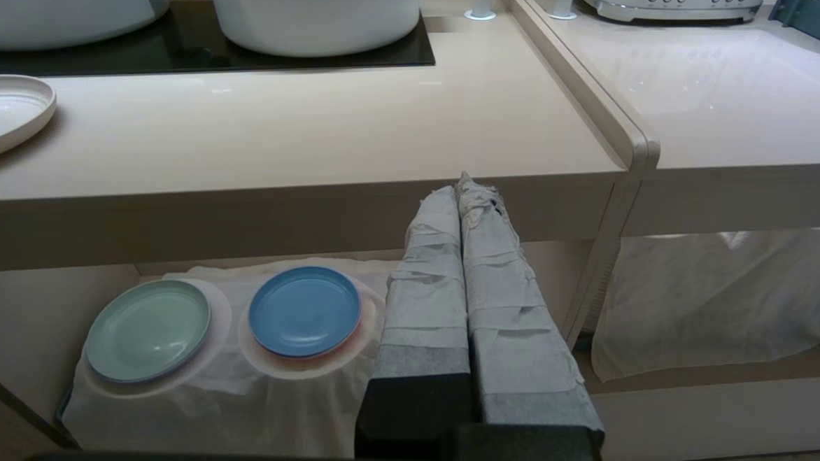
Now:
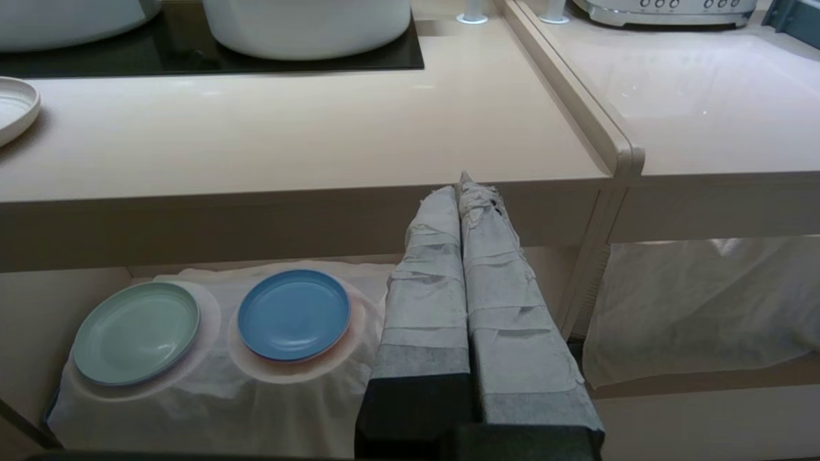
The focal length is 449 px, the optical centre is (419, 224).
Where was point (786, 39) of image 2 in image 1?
[793, 33]
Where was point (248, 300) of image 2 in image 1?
[258, 297]
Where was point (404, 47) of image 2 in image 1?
[414, 43]
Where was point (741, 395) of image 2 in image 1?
[749, 388]
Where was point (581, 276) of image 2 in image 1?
[593, 270]
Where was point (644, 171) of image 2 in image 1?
[659, 165]
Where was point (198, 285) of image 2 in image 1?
[207, 282]
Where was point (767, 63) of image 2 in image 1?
[776, 57]
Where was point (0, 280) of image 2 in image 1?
[14, 278]
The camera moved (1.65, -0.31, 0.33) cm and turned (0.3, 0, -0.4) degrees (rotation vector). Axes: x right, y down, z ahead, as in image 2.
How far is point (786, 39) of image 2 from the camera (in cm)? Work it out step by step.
Same point in image 1: (793, 33)
Lens distortion: small
With the camera's turn undone = (793, 33) rotated by (-0.3, 0, 0.4) degrees = (793, 38)
Disparity in x = 793 - 786 = 7 px, too small to triangulate
Depth ≈ 76.1 cm
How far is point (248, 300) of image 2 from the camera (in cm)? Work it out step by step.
Same point in image 1: (258, 297)
Lens distortion: small
With the camera's turn undone = (258, 297) rotated by (-0.3, 0, 0.4) degrees = (257, 298)
Disparity in x = 257 - 248 = 9 px, too small to triangulate
Depth ≈ 81.4 cm
